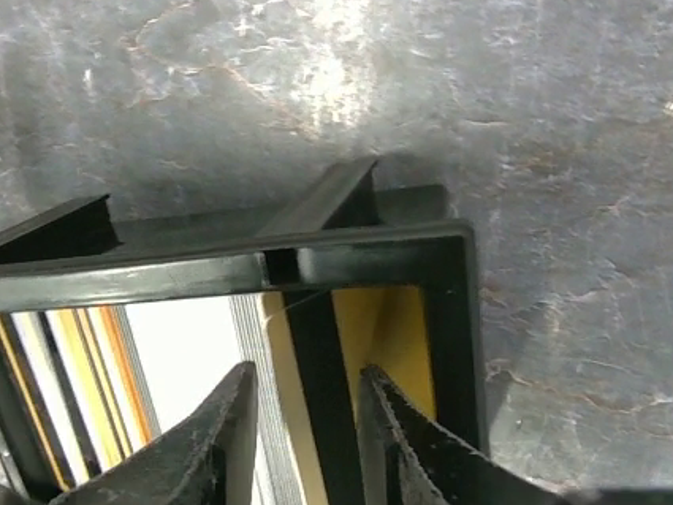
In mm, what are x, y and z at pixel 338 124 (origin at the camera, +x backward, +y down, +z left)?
(-189, -38, 0)

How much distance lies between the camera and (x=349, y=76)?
183mm

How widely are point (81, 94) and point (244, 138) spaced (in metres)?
0.066

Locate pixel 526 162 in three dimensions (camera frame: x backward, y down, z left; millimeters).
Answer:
(-173, -24, -52)

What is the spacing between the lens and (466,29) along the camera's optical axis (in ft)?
0.551

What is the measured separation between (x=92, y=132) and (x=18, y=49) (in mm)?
40

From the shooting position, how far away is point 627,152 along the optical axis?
16.3 cm

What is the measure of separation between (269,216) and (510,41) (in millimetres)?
86

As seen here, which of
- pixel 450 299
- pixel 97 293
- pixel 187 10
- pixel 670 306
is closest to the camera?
pixel 450 299

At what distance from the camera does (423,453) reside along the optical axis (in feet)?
0.290

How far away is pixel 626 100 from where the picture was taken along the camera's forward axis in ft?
0.524

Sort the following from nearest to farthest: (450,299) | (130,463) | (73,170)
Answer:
1. (130,463)
2. (450,299)
3. (73,170)

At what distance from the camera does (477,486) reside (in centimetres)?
7.5

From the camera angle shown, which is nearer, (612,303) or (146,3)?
(612,303)

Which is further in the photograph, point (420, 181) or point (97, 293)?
point (420, 181)

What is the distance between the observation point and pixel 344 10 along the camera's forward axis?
0.178 meters

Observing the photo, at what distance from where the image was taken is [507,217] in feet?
0.591

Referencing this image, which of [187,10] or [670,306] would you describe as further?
[187,10]

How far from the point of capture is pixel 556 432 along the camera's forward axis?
0.197 metres

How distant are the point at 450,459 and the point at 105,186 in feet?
0.608

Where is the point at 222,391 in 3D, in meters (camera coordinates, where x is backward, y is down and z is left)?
(-0.120, 0.028, 0.023)

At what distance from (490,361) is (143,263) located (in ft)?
0.381

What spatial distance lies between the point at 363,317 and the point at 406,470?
6.3 cm
